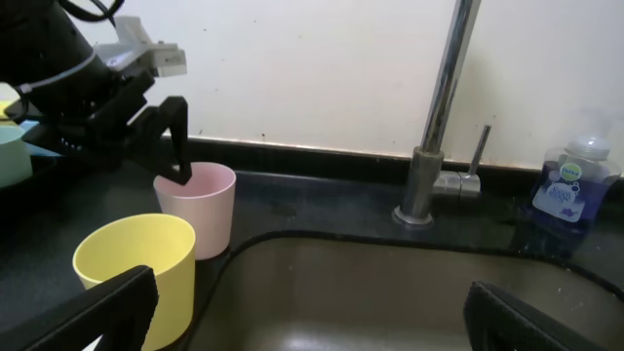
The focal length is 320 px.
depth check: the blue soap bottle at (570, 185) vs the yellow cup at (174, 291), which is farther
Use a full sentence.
As for the blue soap bottle at (570, 185) and the yellow cup at (174, 291), the farther away is the blue soap bottle.

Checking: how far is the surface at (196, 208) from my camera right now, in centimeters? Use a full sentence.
Looking through the camera, the surface at (196, 208) is about 29.1 cm away.

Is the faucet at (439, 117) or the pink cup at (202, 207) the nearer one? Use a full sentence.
Between the faucet at (439, 117) and the pink cup at (202, 207), the lens is nearest to the pink cup.

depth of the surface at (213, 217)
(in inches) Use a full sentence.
The camera sees the surface at (213, 217) at a depth of 12.0 in.

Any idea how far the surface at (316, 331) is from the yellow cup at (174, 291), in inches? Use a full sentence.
The straight-line distance between the surface at (316, 331) and the yellow cup at (174, 291) is 10.6 in.

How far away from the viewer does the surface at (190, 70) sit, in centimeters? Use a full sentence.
The distance between the lens and the surface at (190, 70) is 46.1 cm.

